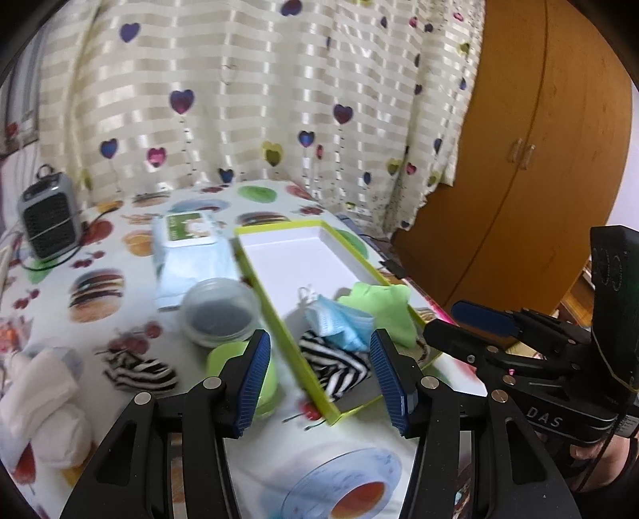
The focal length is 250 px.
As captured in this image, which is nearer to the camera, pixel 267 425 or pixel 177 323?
pixel 267 425

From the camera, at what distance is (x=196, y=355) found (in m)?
0.21

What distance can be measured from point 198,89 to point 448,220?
0.97m

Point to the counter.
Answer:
(100,256)

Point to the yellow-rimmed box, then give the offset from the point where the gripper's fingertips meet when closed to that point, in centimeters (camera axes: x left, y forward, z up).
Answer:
[360, 259], offset (-5.9, 21.9, 5.2)

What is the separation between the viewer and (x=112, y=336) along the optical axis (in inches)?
7.47

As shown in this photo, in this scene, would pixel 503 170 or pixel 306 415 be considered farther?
pixel 503 170

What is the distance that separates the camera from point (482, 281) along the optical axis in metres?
0.83

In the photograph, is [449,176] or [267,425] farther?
[449,176]

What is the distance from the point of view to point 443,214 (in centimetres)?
91.0

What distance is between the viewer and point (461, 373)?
25.3cm

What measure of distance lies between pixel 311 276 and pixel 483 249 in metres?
0.80

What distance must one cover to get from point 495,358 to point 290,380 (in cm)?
17.7

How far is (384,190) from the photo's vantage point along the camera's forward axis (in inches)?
35.53

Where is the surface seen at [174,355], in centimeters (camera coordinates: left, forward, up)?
(14.2, 20.2, -8.3)

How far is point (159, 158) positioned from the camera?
432mm

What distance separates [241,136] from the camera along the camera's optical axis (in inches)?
20.79

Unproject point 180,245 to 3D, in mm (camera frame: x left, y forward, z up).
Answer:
(144, 227, 27)

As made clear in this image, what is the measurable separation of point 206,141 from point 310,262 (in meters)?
0.42
